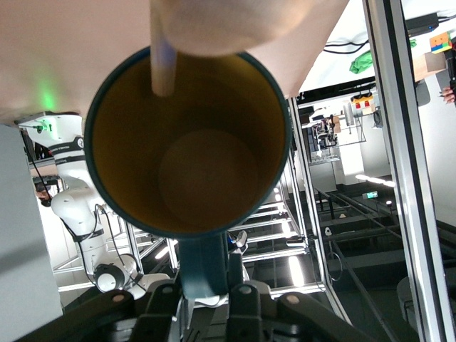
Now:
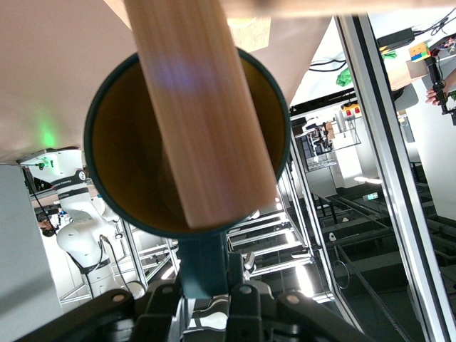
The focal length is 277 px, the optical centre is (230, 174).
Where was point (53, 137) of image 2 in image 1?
[52, 98]
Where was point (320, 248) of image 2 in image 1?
[317, 239]
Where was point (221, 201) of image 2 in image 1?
moved
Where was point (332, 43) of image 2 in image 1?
[350, 22]
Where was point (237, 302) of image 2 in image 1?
on the gripper
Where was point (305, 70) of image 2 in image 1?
[319, 50]
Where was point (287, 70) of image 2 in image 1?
[301, 48]
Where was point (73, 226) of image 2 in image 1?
[69, 192]
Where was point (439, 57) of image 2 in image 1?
out of view
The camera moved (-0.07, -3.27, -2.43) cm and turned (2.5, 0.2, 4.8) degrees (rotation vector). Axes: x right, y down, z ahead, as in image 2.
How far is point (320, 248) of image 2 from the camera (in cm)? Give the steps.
Match in image 1: (317, 239)
Lens distortion: small
Corrected for the turn = (317, 239) rotated by (-2.5, -0.2, -4.8) degrees = (323, 244)
Disparity in y = 244 - 248 = -4 px, too small to triangulate
Depth ≈ 166.6 cm
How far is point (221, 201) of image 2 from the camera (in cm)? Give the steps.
Match in image 1: it moved, so can't triangulate
Depth ≈ 6.7 cm
